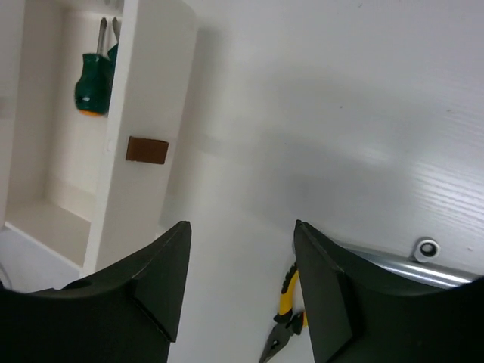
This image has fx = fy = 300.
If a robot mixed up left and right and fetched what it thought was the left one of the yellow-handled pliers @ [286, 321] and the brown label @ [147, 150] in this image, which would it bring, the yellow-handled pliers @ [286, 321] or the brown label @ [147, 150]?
the yellow-handled pliers

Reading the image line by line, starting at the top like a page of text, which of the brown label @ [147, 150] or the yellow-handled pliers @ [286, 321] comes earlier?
the brown label

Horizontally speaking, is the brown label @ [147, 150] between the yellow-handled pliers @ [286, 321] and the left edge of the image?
yes

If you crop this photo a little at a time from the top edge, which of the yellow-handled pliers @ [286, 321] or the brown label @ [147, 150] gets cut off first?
the brown label

